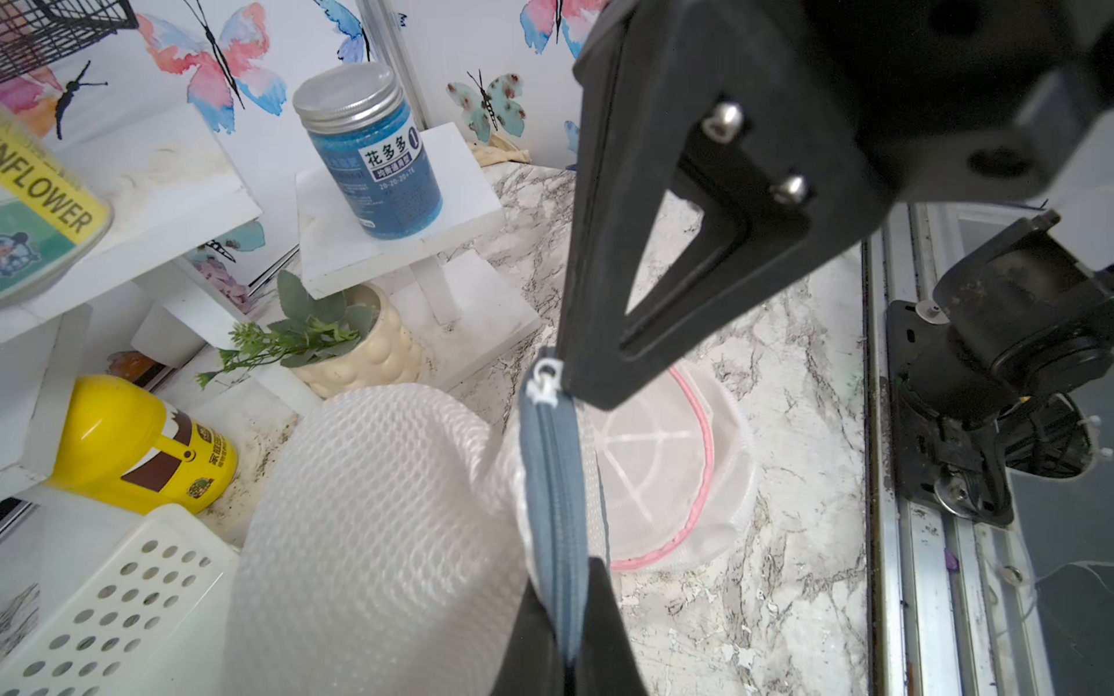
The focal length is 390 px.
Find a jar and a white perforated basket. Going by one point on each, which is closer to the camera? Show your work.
Jar: at (350, 102), depth ≈ 22.4 cm
White perforated basket: at (133, 636), depth ≈ 27.9 cm
Depths: 22.4 < 27.9
Closer: jar
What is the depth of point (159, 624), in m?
0.290
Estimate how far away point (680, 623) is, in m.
0.276
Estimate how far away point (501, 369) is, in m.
0.406
